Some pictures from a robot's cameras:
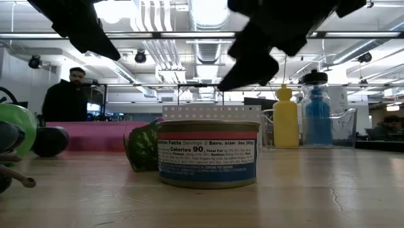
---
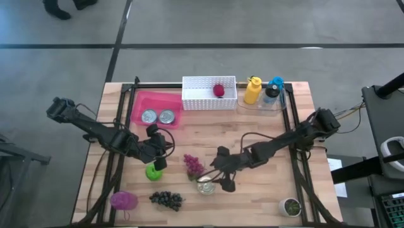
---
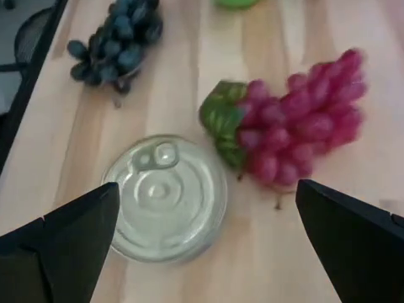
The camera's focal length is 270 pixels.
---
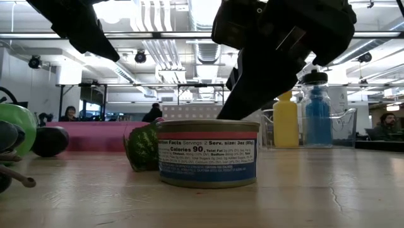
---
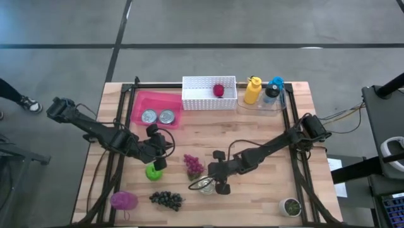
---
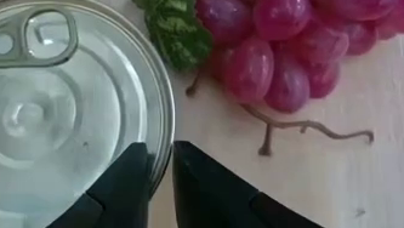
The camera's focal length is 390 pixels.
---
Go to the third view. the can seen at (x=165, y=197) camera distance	178 mm
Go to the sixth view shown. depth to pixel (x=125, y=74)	119 mm
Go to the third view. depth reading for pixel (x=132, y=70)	251 mm
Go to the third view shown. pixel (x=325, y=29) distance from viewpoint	274 mm
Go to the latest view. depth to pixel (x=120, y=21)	123 mm
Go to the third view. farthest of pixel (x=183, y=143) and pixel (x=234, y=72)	pixel (x=234, y=72)
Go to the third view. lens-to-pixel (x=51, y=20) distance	349 mm
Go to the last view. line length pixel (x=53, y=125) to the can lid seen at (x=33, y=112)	8 mm
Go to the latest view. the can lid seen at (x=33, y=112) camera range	113 mm
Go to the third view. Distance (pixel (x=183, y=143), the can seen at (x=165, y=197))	40 mm
